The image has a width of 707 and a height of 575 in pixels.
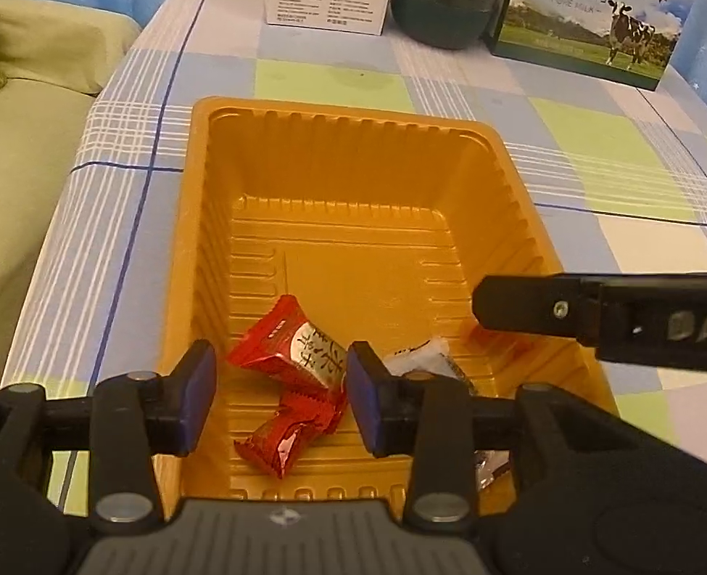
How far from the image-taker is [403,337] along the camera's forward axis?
1.076 ft

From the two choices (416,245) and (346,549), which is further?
(416,245)

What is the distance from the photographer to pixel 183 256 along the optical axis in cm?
24.9

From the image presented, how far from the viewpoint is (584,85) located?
0.61 meters

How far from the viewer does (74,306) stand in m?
0.29

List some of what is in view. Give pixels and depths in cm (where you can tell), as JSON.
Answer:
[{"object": "white-wrapped sweet", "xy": [424, 359]}, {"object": "orange tray", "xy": [340, 117], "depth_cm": 34.5}]

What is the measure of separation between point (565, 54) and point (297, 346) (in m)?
0.55

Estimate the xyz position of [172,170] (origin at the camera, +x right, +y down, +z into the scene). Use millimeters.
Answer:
(-131, -84, 373)

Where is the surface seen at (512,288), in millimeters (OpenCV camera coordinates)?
(58, 1, 192)

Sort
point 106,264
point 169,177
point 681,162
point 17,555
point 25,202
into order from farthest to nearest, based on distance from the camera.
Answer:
point 25,202
point 681,162
point 169,177
point 106,264
point 17,555

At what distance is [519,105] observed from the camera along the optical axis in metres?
0.54

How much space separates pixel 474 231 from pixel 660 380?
180 mm

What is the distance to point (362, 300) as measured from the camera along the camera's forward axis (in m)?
0.34

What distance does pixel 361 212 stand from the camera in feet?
1.26

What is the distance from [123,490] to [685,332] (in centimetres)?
12.0

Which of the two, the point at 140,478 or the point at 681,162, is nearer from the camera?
the point at 140,478

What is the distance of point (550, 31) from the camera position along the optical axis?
0.58m

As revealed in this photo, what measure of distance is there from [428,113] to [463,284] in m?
0.20
